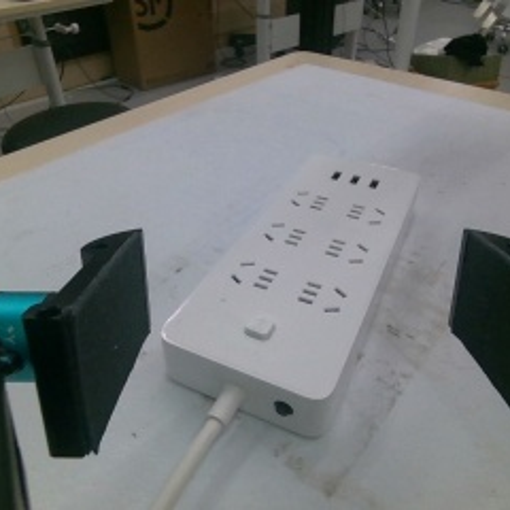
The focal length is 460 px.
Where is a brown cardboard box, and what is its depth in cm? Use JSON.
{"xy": [160, 28], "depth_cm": 252.7}
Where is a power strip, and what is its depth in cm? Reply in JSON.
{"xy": [264, 334], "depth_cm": 21.5}
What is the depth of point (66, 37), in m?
2.436
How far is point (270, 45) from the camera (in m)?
2.310
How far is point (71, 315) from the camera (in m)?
0.071
